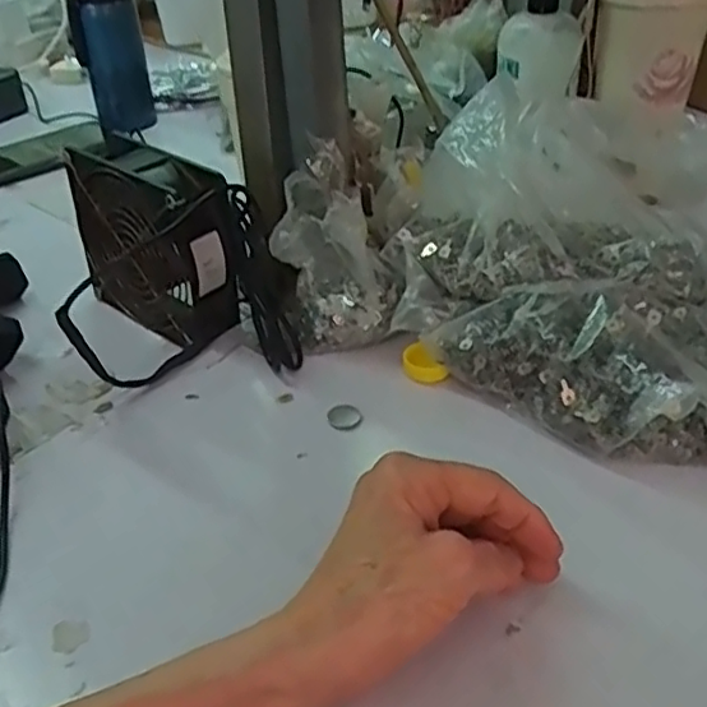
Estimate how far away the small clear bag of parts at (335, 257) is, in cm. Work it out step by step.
Endpoints: (291, 173), (367, 344)
Physical size ~ 11.9 cm
Size in pixels = sqrt((367 - 291)**2 + (344 - 173)**2) = 187 px
Focal length ~ 760 px
Depth = focal length * physical size / size in pixels = 760 * 11.9 / 187 = 48.4 cm
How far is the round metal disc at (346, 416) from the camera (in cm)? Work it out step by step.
Endpoints: (327, 418), (362, 418)
Physical size ~ 2.1 cm
Size in pixels = 362 - 327 = 35 px
Depth = focal length * physical size / size in pixels = 760 * 2.1 / 35 = 45.6 cm
